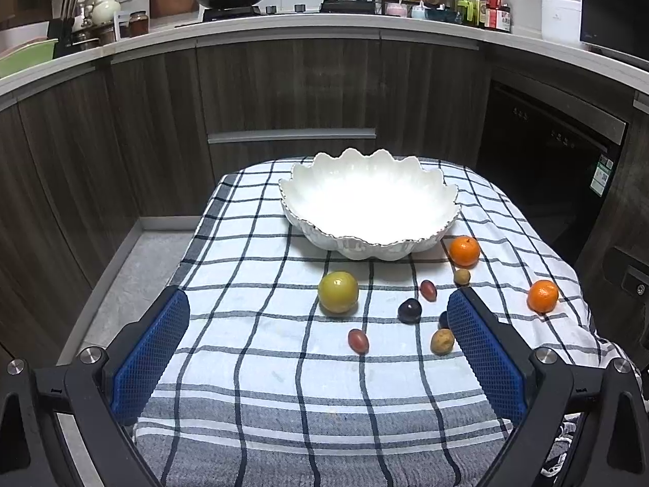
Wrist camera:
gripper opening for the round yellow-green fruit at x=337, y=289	4.5 centimetres
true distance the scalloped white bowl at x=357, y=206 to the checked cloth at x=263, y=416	38.0 centimetres
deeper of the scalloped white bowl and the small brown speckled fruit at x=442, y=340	the scalloped white bowl
